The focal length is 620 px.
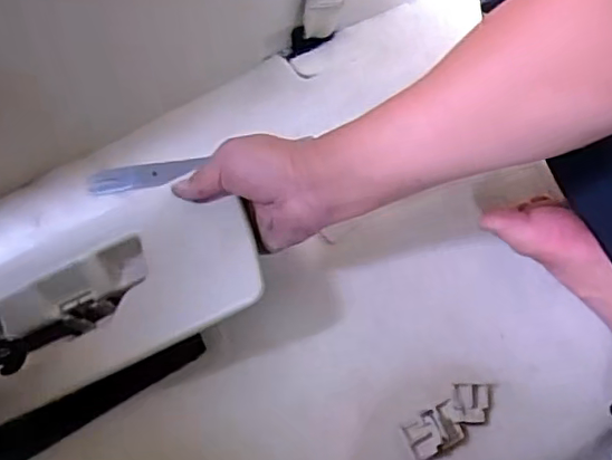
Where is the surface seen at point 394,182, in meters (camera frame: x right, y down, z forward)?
(0.062, -0.033, 0.430)

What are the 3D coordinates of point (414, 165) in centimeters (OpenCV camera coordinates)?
(7.4, -4.4, 41.6)

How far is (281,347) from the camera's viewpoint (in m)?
0.510

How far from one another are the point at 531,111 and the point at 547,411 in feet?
0.777

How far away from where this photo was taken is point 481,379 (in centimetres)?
47.9

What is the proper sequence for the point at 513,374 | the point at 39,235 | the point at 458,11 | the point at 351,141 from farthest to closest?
the point at 458,11
the point at 39,235
the point at 513,374
the point at 351,141

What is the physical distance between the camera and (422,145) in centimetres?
40.6

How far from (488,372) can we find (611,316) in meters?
0.103

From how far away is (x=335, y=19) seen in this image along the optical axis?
0.630 m

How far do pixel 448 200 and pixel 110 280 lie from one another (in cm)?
28.8

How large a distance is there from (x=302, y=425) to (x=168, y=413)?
103 mm

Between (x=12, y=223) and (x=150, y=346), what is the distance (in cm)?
21.4

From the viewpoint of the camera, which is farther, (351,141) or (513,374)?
(513,374)

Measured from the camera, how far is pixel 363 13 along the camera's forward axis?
0.645 metres

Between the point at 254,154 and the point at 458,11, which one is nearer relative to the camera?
the point at 254,154

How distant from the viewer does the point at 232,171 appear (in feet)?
1.549

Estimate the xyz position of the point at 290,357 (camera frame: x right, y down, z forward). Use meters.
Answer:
(-0.011, 0.102, 0.508)

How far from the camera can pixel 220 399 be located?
1.645ft

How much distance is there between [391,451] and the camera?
466 mm

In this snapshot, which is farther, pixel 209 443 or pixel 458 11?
pixel 458 11

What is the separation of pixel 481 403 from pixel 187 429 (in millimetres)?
226

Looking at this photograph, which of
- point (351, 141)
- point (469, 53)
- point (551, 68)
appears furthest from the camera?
point (351, 141)

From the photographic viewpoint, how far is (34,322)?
52.7cm
